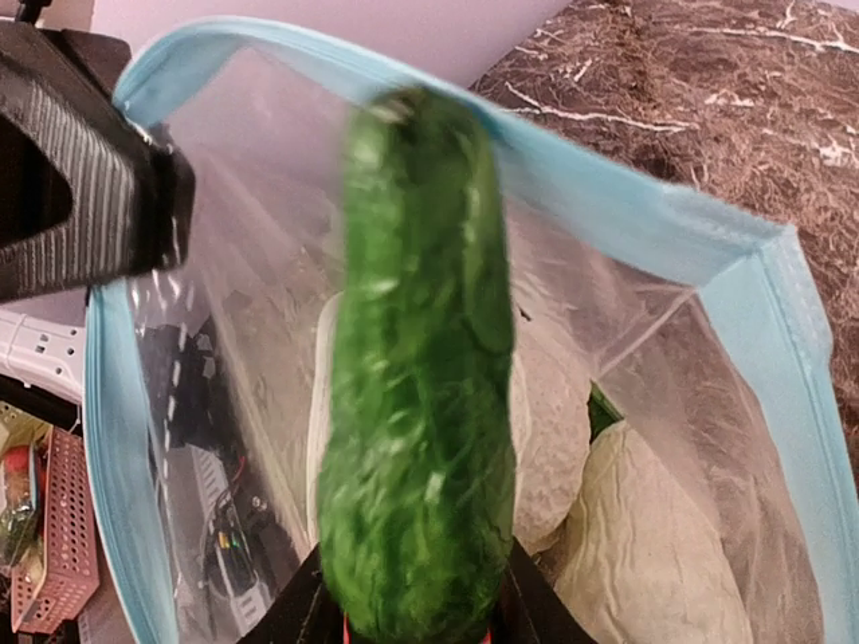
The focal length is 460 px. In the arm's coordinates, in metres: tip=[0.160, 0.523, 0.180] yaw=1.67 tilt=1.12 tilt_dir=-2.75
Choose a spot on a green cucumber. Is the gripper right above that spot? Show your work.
Green cucumber: pixel (419, 463)
Where the gripper would land: (579, 567)
Gap right in the picture ≈ 0.023 m, ignoring height (the point only appears left of the landing spot because of the viewpoint)
Gap up in the picture ≈ 0.010 m
Picture right, in the arm's axes = (cos(yaw), sin(yaw)) = (cos(1.67), sin(1.67)) = (-0.099, 0.995)
Picture up, in the arm's axes = (-sin(yaw), cos(yaw)) = (-0.995, -0.099)
Move = gap right × picture right + gap up × picture up = 0.023 × (-0.099, 0.995) + 0.010 × (-0.995, -0.099) = (-0.012, 0.022) m
New position = tip + move = (0.160, 0.523) + (-0.012, 0.022) = (0.148, 0.545) m
Length of the move = √((-0.012)² + 0.022²) = 0.025 m
Lined up (within 0.02 m)? 0.025 ≥ 0.02, so no
